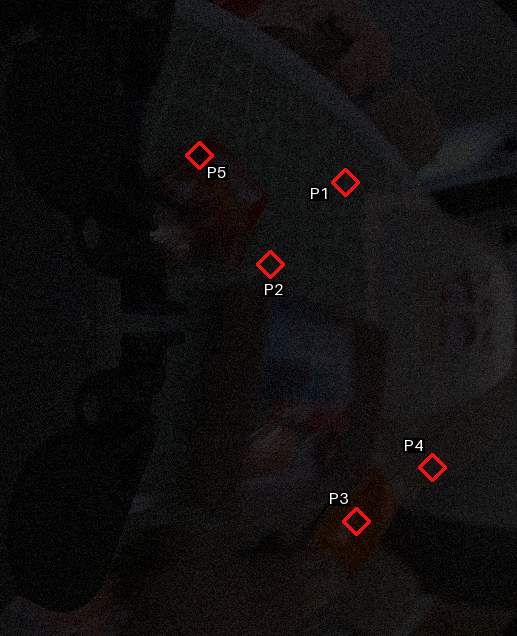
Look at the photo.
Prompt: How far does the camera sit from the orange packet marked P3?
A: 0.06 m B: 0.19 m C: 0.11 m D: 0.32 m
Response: D

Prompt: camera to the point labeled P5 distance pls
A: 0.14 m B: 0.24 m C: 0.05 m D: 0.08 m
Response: B

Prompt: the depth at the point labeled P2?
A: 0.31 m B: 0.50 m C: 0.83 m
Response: A

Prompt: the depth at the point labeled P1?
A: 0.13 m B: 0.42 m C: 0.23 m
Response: B

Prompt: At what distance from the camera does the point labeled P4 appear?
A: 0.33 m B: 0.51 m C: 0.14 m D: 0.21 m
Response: B

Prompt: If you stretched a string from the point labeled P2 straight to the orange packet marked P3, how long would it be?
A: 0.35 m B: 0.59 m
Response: A

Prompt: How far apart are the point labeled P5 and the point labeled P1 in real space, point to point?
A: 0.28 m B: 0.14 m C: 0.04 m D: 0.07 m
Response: A

